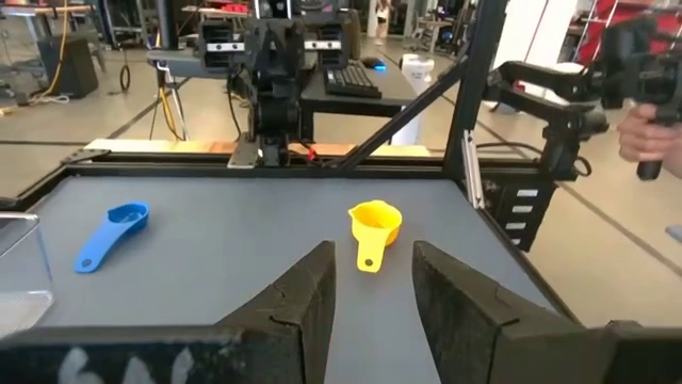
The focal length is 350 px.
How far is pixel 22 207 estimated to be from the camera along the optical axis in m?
0.499

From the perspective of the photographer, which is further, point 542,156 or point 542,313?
point 542,156

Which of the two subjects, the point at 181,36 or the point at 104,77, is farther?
the point at 104,77

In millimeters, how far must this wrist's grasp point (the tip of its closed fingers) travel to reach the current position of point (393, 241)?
418

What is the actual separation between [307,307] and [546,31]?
441.6 cm

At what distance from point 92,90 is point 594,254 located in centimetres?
486.9

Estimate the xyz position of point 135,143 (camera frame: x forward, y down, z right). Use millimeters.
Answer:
(728, -112, -442)

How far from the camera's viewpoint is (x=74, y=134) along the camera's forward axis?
109.87 inches

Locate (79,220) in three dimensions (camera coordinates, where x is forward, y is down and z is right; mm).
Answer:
(499, 35, -387)

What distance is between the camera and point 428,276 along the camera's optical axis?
90mm

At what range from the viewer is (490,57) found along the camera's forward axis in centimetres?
62.5

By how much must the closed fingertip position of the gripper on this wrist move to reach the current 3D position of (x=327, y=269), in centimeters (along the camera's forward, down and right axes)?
(-2.5, -0.1, -1.4)

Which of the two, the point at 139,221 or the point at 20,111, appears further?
the point at 20,111

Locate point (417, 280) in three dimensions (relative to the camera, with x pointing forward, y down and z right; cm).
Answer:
(10.1, 2.4, 2.1)

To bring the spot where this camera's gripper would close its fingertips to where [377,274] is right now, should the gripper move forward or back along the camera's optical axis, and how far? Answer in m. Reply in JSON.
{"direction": "forward", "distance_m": 0.345}

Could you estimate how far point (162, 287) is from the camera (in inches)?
15.82

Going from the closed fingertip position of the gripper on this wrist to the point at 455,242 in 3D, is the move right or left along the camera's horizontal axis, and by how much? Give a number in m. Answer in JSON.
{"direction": "right", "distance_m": 0.162}

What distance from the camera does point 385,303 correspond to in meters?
0.414

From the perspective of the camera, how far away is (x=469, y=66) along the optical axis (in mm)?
632

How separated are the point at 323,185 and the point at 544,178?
1.610ft

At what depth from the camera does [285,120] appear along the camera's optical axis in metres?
0.607

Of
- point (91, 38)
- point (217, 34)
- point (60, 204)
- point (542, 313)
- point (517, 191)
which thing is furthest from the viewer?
point (91, 38)

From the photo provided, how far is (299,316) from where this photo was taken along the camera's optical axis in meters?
0.062

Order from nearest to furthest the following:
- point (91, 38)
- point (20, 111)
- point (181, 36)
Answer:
point (181, 36)
point (20, 111)
point (91, 38)

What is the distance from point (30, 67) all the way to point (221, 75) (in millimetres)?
4421

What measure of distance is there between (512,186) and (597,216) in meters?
2.222

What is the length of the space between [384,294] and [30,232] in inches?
14.79
